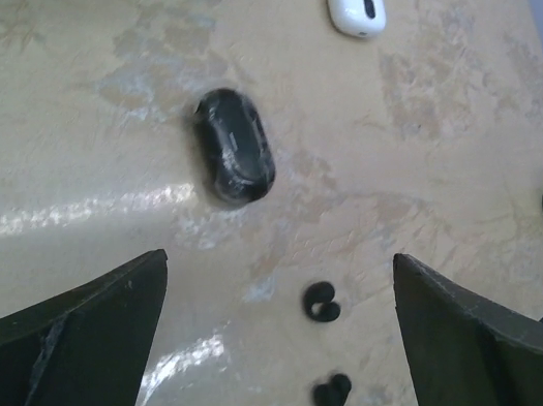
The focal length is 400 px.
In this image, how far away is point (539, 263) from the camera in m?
0.434

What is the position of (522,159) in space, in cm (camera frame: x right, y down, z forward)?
(30.0, -5.2, 45.7)

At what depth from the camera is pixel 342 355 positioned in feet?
0.866

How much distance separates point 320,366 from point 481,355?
19.1cm

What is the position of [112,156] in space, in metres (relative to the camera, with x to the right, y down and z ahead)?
(-0.080, -0.024, 0.209)

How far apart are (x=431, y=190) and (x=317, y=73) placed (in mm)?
147

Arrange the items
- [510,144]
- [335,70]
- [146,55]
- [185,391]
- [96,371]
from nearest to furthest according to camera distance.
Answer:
1. [96,371]
2. [185,391]
3. [146,55]
4. [335,70]
5. [510,144]

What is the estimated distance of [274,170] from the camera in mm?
234

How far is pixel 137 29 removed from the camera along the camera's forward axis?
22.8 cm

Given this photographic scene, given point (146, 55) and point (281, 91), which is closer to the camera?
point (146, 55)

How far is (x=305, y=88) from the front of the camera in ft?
0.948

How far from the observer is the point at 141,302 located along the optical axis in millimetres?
129

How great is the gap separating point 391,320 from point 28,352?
0.261 m

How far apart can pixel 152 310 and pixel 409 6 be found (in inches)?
14.82

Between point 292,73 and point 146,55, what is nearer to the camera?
point 146,55

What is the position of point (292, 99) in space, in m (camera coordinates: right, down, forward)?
(0.015, -0.072, 0.280)

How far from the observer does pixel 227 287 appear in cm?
22.9

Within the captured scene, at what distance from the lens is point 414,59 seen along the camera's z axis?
0.370 metres

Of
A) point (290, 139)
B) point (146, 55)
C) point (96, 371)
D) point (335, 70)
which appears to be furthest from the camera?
point (335, 70)

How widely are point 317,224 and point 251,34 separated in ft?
0.446

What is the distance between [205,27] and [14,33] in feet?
0.334

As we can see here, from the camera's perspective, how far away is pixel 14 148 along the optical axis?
0.187 meters

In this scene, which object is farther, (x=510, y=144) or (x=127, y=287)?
(x=510, y=144)
